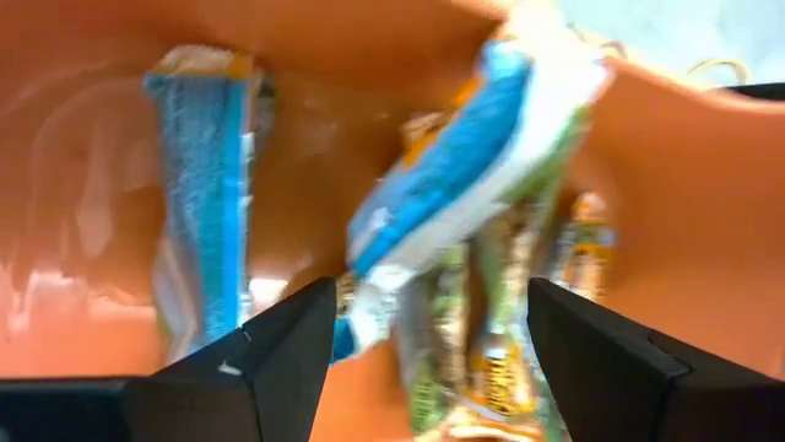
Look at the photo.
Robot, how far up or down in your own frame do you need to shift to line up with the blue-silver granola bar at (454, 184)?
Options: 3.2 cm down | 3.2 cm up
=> 3.2 cm up
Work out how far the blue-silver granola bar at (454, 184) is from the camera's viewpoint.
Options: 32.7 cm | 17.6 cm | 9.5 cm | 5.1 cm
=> 9.5 cm
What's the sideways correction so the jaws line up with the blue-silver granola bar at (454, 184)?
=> 0.4 cm right.
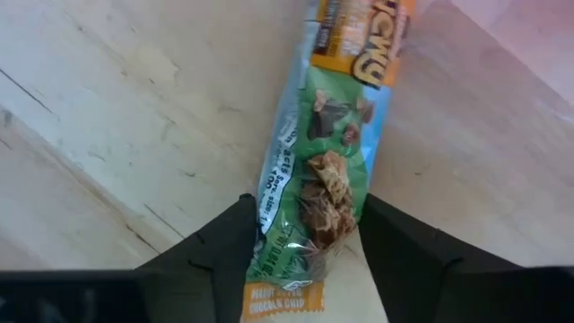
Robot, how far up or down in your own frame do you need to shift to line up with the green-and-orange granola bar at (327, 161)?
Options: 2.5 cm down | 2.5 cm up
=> 2.5 cm up
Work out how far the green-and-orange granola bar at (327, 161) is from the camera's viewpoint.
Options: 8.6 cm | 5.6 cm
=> 8.6 cm
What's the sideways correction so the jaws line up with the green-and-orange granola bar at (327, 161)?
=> 0.2 cm right.
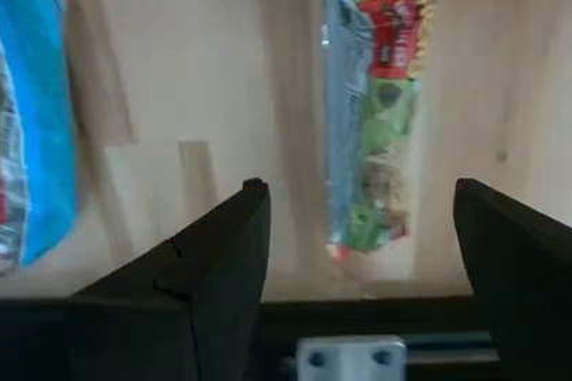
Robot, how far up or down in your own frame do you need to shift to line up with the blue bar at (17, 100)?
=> 1.4 cm up.
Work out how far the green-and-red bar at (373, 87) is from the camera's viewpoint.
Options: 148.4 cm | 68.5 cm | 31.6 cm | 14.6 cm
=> 14.6 cm
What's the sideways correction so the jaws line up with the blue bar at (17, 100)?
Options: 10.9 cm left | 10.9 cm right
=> 10.9 cm left
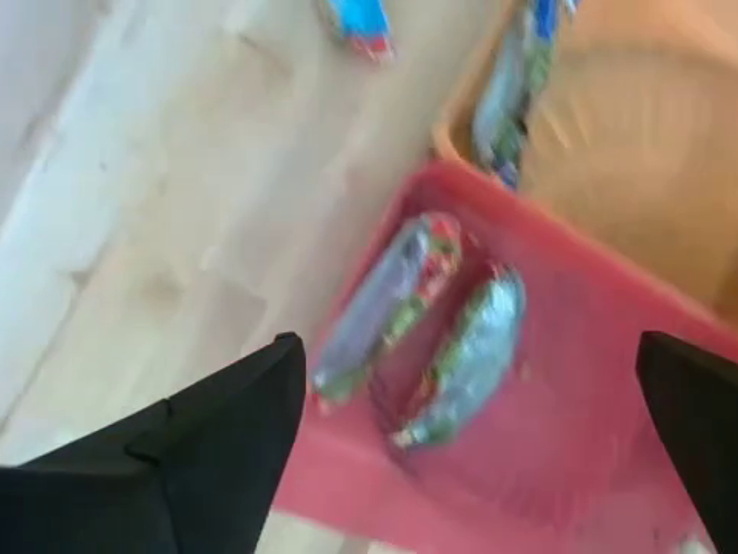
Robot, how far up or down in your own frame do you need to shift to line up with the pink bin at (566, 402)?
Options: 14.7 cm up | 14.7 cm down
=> 14.7 cm down
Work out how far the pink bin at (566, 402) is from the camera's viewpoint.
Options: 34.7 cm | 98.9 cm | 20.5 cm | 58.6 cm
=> 34.7 cm
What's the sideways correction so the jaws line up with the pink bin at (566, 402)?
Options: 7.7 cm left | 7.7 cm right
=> 7.7 cm right
